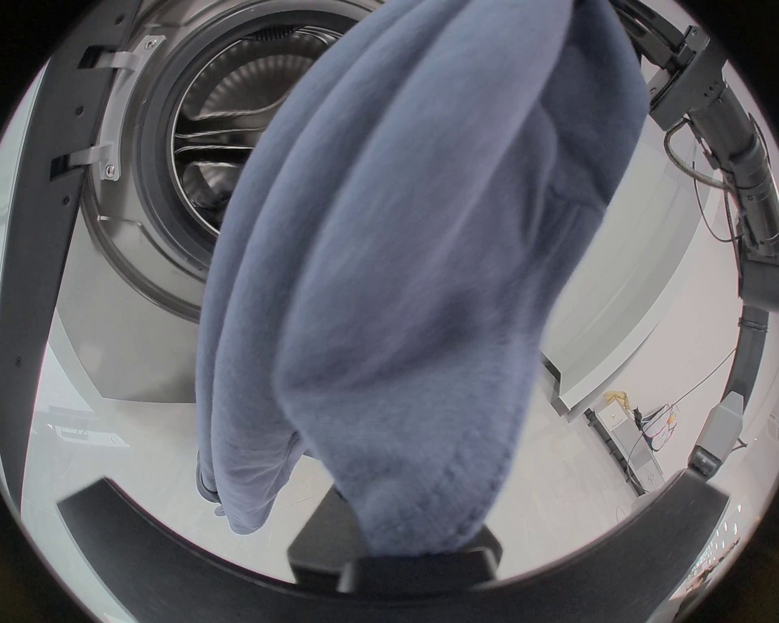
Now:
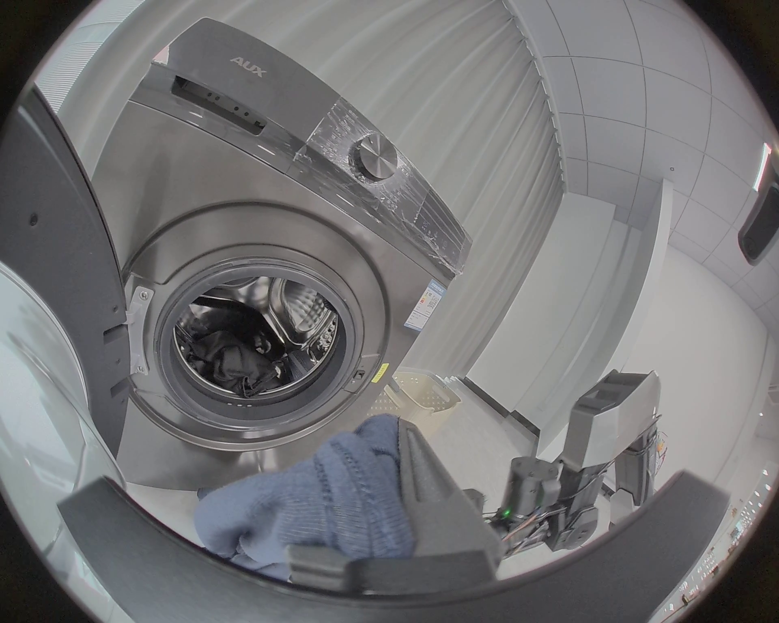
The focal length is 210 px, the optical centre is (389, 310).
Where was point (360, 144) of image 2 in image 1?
out of view
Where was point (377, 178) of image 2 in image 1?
out of view
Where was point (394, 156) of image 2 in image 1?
out of view
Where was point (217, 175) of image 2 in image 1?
out of view
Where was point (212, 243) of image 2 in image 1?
out of view
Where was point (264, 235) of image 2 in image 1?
out of view
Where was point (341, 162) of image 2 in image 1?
out of view
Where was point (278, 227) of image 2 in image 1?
out of view
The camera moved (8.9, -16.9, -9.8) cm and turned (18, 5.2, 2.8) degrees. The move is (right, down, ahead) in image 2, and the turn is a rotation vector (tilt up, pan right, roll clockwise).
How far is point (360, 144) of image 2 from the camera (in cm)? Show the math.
Match in image 1: out of view, so can't triangulate
Depth by eye ≈ 20.7 cm
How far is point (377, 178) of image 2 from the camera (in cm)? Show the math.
Match in image 1: out of view, so can't triangulate
Depth by eye ≈ 23.7 cm
